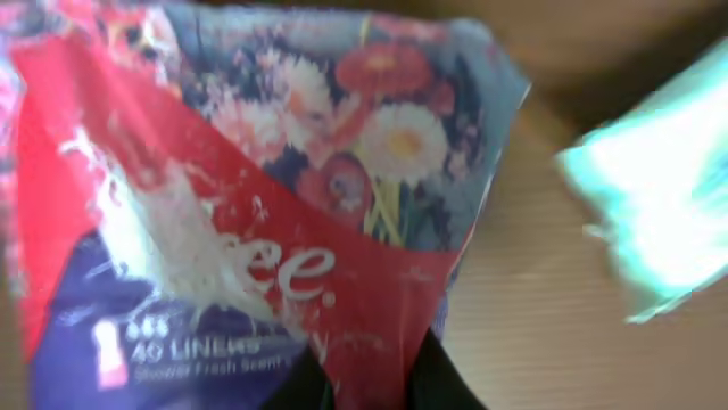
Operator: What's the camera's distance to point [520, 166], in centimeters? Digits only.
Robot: 15.0
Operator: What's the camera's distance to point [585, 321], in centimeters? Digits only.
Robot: 15.7
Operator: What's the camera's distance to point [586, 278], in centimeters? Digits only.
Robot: 15.5
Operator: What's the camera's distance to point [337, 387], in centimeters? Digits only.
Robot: 6.7
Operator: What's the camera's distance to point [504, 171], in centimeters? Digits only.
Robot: 15.0
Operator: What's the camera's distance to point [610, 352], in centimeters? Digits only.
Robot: 15.8
